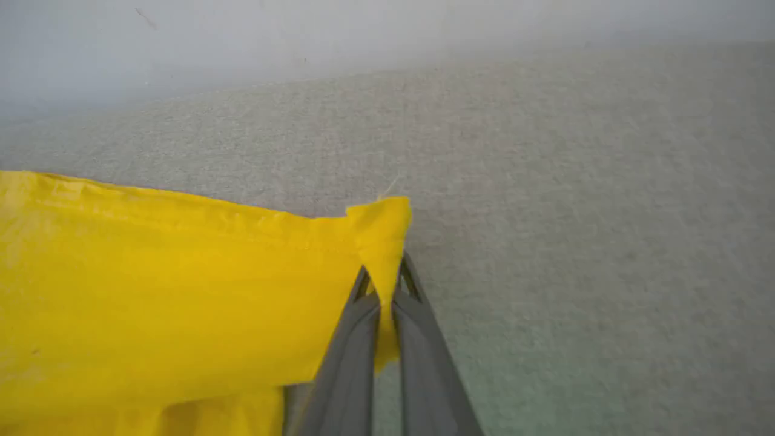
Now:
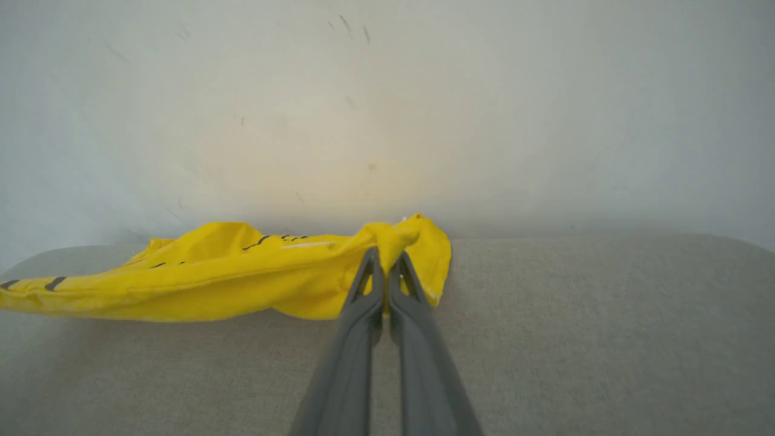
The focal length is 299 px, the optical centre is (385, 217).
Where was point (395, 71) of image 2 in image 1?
out of view
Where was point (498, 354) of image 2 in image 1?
[516, 256]
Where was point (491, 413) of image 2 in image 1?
[511, 371]
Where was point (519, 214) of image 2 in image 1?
[513, 28]
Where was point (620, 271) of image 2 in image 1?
[699, 94]
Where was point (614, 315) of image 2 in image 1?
[702, 167]
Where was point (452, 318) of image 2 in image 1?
[425, 199]
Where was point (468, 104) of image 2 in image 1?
out of view
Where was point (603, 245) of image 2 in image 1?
[664, 55]
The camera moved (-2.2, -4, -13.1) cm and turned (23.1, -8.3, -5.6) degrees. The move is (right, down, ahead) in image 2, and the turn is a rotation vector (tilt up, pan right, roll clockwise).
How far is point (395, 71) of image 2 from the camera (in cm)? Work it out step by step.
Same point in image 1: out of view, so can't triangulate
Estimated depth ~ 30.3 cm
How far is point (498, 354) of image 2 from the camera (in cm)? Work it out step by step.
Same point in image 1: (516, 256)
Lens distortion: small
Corrected for the turn = (516, 256) rotated by (-23.1, 8.3, 5.6) degrees = (588, 424)
Disparity in x = 588 - 498 = 90 px
Pixels from centre = 588 - 385 = 203 px
Depth = (focal length * move right - pixels from centre * move ahead) / disparity = (299 * (-2.2) - 203 * (-13.1)) / 90 = (-657.8 - (-2659.3)) / 90 = 2001.5 / 90 = 22.2 cm
